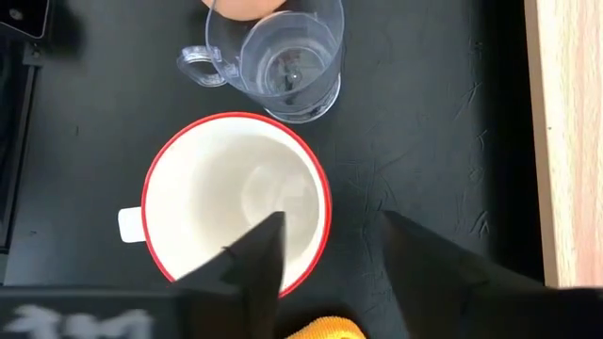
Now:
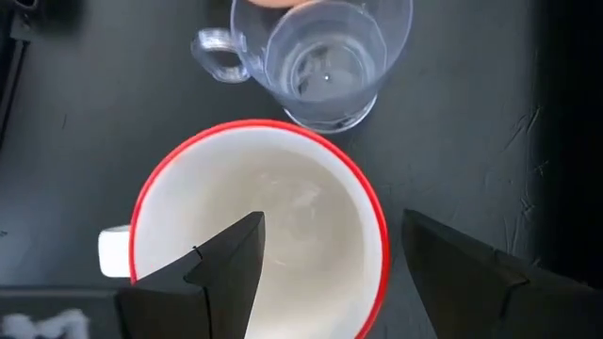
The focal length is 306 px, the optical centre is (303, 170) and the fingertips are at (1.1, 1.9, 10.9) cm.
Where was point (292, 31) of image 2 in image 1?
[261, 40]
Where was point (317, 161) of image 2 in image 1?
[290, 148]
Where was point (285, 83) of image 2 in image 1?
[260, 83]
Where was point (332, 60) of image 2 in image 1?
[299, 60]
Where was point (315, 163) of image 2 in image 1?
[288, 149]
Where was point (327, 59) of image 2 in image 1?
[295, 60]
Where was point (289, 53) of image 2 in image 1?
[261, 58]
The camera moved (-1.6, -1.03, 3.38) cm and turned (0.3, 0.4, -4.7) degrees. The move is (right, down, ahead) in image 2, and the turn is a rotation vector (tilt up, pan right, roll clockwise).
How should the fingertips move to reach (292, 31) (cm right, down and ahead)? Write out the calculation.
Same point in image 1: (261, 40)
Lens distortion: small
With the camera's turn undone = (261, 40) rotated by (-0.3, -0.4, 4.7) degrees = (270, 39)
Parallax in x = 270 - 292 = -22 px
Pixels from centre = 270 - 303 = -33 px
Depth = (focal length · move right - pixels from centre · move ahead) / parallax = (306 · (-1.6) - (-33) · 3.38) / (-22) = (-489.6 - (-111.54)) / (-22) = -378.06 / (-22) = 17.2 cm
Right of the camera = (x - centre x) · depth / focal length = (292 - 303) · 17.2 / 306 = -0.6 cm
Down from the camera = (y - centre y) · depth / focal length = (31 - 170) · 17.2 / 306 = -7.8 cm
Offset = (right, down, depth) - fingertips = (-0.6, -7.8, 17.2) - (1.1, 1.9, 10.9) = (-1.7, -9.7, 6.3) cm
Between the fingers? no
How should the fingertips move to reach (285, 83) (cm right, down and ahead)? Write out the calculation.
Same point in image 1: (260, 83)
Lens distortion: small
With the camera's turn undone = (260, 83) rotated by (-0.3, -0.4, 4.7) degrees = (265, 81)
Parallax in x = 265 - 285 = -20 px
Pixels from centre = 265 - 303 = -38 px
Depth = (focal length · move right - pixels from centre · move ahead) / parallax = (306 · (-1.6) - (-38) · 3.38) / (-20) = (-489.6 - (-128.44)) / (-20) = -361.16 / (-20) = 18.1 cm
Right of the camera = (x - centre x) · depth / focal length = (285 - 303) · 18.1 / 306 = -1.1 cm
Down from the camera = (y - centre y) · depth / focal length = (83 - 170) · 18.1 / 306 = -5.1 cm
Offset = (right, down, depth) - fingertips = (-1.1, -5.1, 18.1) - (1.1, 1.9, 10.9) = (-2.2, -7.0, 7.2) cm
Between the fingers? no
